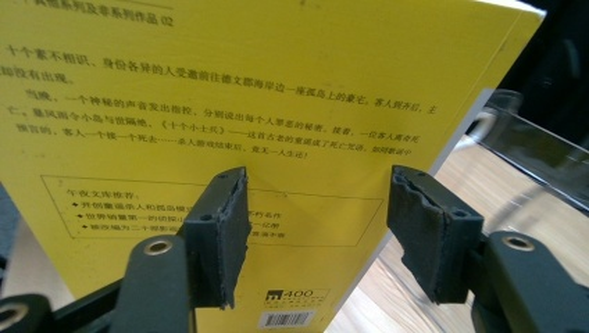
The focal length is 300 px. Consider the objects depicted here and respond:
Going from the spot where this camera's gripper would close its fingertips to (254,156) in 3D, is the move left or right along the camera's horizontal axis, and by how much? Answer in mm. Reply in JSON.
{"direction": "left", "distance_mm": 20}

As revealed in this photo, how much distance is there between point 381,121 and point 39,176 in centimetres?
10.1

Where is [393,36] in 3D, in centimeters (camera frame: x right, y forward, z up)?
(2.4, 7.3, 3.1)

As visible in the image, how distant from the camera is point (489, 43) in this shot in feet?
0.25

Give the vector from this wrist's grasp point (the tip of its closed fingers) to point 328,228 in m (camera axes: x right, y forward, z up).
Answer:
(0.005, 0.012, -0.019)

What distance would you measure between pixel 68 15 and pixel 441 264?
3.90 inches

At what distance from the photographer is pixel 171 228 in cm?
10.8

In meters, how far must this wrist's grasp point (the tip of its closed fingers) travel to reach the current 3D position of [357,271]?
0.08

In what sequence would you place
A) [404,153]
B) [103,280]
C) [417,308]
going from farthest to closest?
[417,308], [103,280], [404,153]

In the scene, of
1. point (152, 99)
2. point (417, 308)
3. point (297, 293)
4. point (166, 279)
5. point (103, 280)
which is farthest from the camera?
point (417, 308)

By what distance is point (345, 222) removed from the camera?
0.12 meters

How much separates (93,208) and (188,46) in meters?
0.07

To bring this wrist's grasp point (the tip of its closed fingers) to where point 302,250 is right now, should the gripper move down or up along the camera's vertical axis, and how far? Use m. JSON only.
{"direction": "down", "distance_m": 0.031}

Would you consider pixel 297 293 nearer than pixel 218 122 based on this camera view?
No

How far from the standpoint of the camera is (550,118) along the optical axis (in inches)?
53.87

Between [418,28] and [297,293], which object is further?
[297,293]

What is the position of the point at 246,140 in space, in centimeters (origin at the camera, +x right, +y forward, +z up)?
(-1.3, 8.6, 0.7)

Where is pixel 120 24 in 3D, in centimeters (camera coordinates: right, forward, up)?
(-3.8, 6.5, 3.1)

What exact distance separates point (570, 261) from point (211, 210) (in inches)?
16.21

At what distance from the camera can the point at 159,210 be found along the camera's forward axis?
0.10m

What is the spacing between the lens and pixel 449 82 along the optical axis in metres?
0.08

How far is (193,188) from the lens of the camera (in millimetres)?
96

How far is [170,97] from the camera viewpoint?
0.251ft

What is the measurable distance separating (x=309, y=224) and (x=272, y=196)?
26 mm

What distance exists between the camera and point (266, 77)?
0.250 ft
